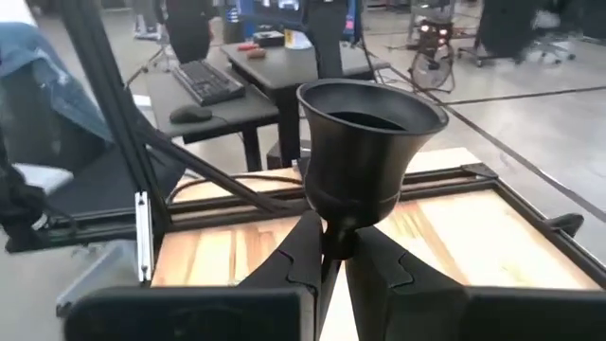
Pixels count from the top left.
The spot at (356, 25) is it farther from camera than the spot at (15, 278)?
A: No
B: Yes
A: No
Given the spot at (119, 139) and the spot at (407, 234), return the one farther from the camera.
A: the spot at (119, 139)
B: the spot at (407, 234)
B: the spot at (407, 234)
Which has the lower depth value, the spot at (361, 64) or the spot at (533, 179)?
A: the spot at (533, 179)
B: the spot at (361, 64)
B: the spot at (361, 64)
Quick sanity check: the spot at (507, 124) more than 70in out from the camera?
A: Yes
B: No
A: Yes
